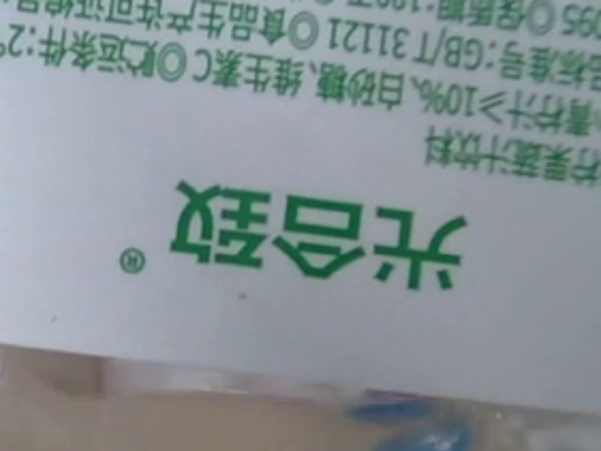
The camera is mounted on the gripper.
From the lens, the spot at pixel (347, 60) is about 6.2 cm away.
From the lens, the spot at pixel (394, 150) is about 6.2 cm away.
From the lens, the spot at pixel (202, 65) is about 5.9 cm away.
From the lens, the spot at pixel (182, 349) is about 6.0 cm away.
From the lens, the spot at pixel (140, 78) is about 5.9 cm away.
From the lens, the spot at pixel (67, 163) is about 5.8 cm away.
